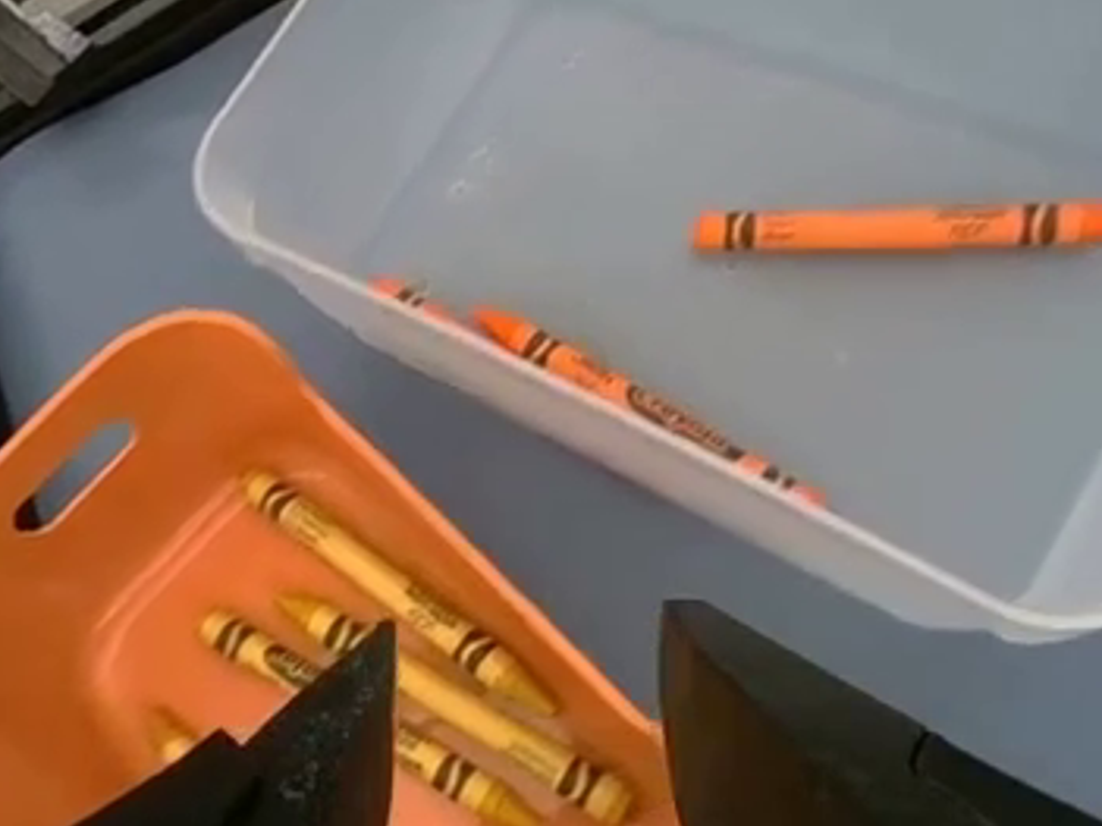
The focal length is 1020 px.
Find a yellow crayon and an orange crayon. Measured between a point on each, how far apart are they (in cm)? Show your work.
Yellow crayon: at (478, 654), depth ≈ 22.2 cm
Orange crayon: at (959, 224), depth ≈ 21.9 cm
Offset in the image plane ≈ 14.0 cm
Depth offset = 22.2 - 21.9 = 0.3 cm
Total distance = √(offset in the image plane² + depth offset²) = √(14.0² + 0.3²) = 14.0 cm
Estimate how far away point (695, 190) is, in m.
0.25
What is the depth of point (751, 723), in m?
0.08
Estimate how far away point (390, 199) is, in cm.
27.0
